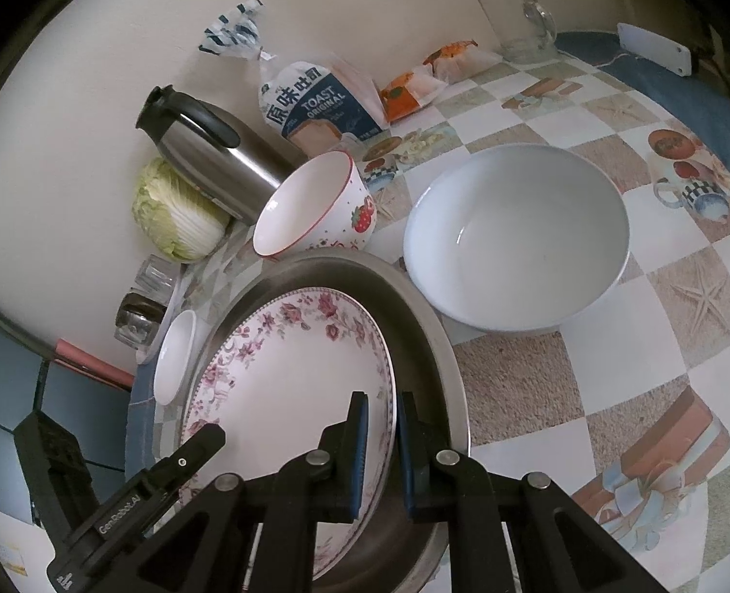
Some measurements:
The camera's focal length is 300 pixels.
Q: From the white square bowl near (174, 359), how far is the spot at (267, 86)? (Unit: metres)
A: roughly 0.361 m
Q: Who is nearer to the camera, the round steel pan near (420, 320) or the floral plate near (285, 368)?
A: The round steel pan sits closer.
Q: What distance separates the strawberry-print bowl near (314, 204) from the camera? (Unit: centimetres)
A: The strawberry-print bowl near (314, 204) sits about 27.7 cm away.
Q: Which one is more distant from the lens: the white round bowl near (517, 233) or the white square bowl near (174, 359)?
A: The white square bowl is further.
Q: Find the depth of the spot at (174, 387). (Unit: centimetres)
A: Roughly 29.6 cm.
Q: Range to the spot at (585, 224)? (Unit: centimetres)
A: 11.5 cm, roughly.
